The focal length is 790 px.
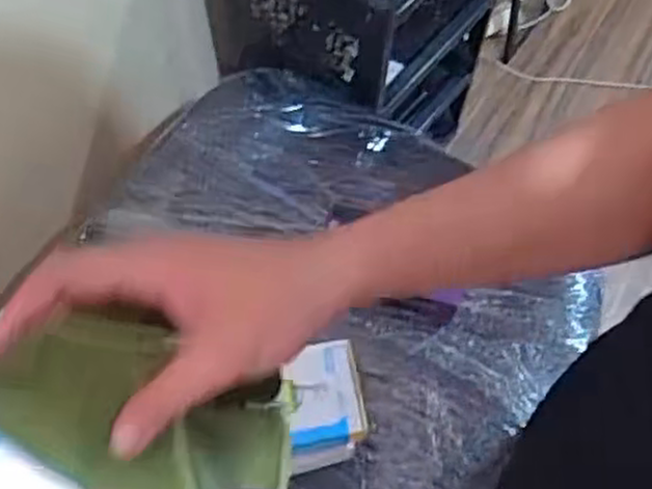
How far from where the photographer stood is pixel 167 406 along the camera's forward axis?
1.201 feet

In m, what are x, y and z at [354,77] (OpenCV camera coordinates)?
(0.042, -0.238, 1.100)

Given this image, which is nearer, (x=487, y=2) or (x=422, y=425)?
(x=422, y=425)

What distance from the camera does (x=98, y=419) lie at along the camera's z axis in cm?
35.9

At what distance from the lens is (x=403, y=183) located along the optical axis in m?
1.020

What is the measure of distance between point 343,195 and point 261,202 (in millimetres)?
104

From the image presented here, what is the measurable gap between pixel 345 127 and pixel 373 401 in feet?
1.198

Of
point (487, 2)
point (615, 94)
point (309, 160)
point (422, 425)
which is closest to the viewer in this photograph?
point (422, 425)

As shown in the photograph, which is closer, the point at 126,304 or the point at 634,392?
the point at 126,304

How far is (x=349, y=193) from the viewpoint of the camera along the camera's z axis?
3.292 ft

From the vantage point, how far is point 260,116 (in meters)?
1.031

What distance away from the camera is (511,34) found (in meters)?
1.801

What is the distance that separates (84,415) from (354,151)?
707 mm

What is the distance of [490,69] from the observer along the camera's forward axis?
174.4 centimetres

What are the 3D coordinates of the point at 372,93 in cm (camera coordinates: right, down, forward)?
(6.9, -22.2, 113.9)

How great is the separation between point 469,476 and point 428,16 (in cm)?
72.3

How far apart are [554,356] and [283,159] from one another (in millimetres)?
407

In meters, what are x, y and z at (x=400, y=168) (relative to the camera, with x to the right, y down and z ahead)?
(0.098, -0.100, 1.022)

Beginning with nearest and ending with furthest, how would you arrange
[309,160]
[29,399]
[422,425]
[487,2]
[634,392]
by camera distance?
[29,399] < [634,392] < [422,425] < [309,160] < [487,2]

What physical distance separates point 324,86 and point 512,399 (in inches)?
18.94

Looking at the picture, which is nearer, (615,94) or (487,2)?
(487,2)

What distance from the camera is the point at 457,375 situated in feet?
2.906

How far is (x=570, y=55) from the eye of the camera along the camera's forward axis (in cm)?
184.0
